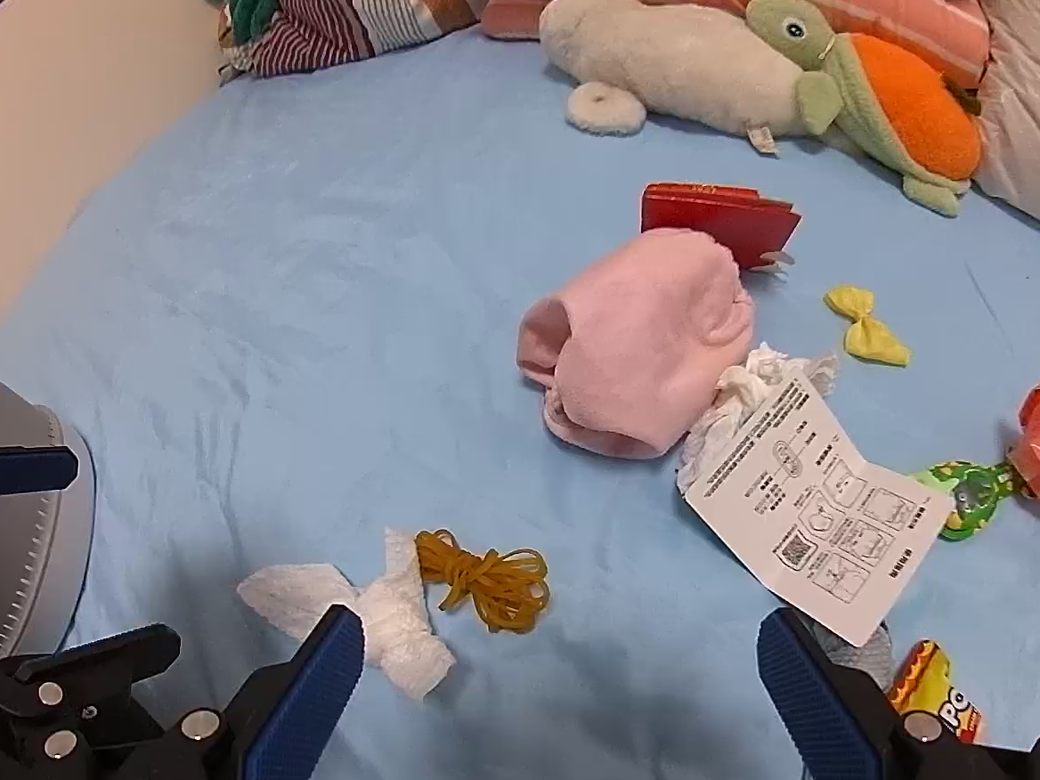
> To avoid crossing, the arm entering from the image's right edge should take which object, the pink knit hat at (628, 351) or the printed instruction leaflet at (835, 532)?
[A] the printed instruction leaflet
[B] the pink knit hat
[A]
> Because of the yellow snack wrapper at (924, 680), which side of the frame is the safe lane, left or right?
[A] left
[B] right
[A]
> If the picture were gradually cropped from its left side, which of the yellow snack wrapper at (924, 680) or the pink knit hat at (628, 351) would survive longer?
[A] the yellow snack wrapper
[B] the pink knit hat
[A]
